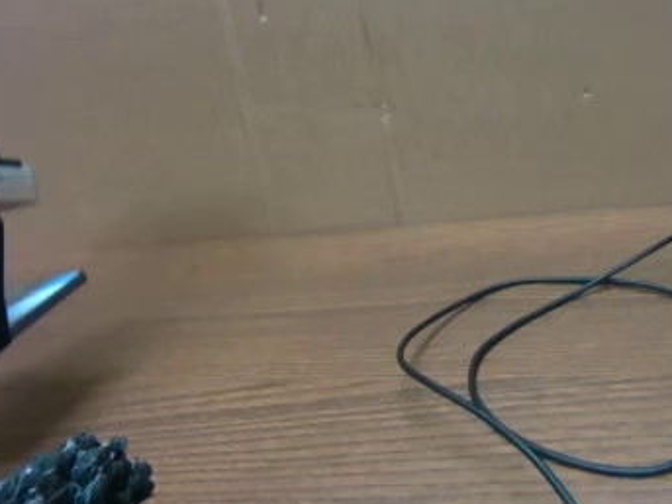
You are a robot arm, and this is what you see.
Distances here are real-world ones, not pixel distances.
[request] Between point 379,228 and point 102,216, how far is it?
[reply] It's about 32.9 cm.
[request] Find which of point 51,16 and point 627,126 lies farther from the camera.
[reply] Farther: point 51,16
[request] From this vantage point, how far off is point 230,442?
[reply] The camera is 41.5 cm from point 230,442.
